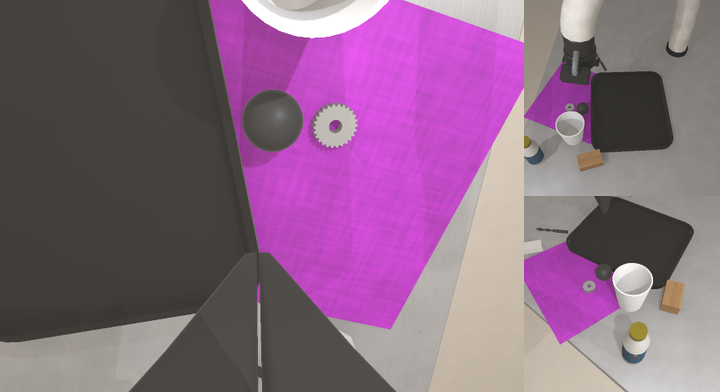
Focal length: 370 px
Input: Is the tray at 114,165 nearer to the point the photo was taken from than the ball at 272,120? (yes/no)
Output: no
Input: What depth does the camera see the gear at 329,117 at (mm)? Leave out the unit.
Output: 275
Input: Can you tell if the point at 52,346 is closer to the camera than the point at 487,86? (yes/no)
Output: no
Input: Give me the range from the camera to the point at 490,338. Report lengths in mm. Leave out the unit.
Output: 1592
Input: Not the pixel distance, the real one: how far is the point at 52,346 from the tray at 114,165 (mm)? Leave out the unit.
Output: 208
Input: Which one is less deep in the scene, the point at 158,35 or the point at 114,184?
Output: point at 158,35
Input: What's the camera's distance to the point at 213,74 (mm)? Leave out the unit.
Output: 254
Input: how far away is the point at 499,91 from the camera in this shot
Report lengths in mm. Leave out the unit.
Output: 281
